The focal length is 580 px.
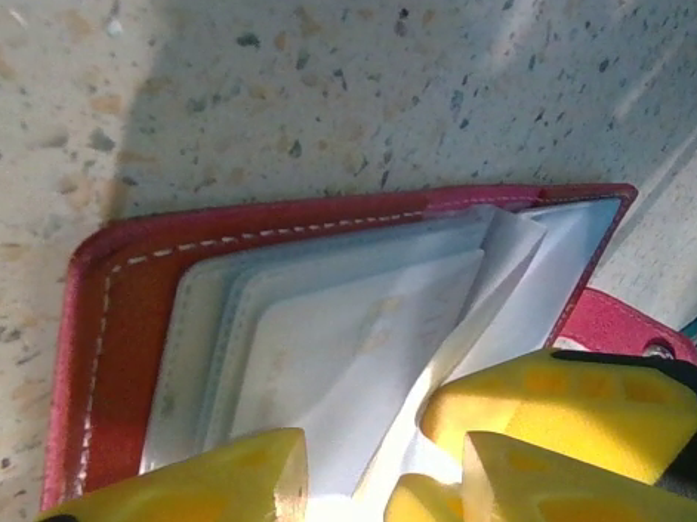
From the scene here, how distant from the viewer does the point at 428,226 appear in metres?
0.10

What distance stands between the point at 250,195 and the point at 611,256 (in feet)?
0.58

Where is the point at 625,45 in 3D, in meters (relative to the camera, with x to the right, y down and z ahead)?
(0.063, -0.049, 0.126)

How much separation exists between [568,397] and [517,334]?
0.03 m

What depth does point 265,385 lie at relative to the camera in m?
0.09

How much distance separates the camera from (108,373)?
72 mm

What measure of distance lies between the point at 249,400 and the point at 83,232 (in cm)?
3.7

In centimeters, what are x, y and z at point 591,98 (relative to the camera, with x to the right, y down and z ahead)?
(5.6, -3.7, 12.9)

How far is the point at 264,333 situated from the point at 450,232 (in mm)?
43

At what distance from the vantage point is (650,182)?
0.638ft

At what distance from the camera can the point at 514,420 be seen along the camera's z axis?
140mm

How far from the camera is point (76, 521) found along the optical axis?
0.07 m

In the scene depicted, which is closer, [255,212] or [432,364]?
[255,212]

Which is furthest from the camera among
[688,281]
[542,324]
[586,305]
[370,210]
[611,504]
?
[688,281]

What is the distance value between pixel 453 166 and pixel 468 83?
0.02m

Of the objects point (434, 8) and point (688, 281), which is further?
point (688, 281)

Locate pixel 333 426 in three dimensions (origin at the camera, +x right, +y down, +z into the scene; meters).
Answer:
(-0.003, 0.033, 0.115)

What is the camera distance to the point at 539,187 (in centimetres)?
13.2

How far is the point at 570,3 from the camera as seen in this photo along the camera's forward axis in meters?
0.10

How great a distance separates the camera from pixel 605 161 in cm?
15.6

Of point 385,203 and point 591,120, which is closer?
point 385,203

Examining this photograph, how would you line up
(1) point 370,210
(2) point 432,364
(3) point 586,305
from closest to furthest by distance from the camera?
(1) point 370,210
(2) point 432,364
(3) point 586,305

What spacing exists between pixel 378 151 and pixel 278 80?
0.02m
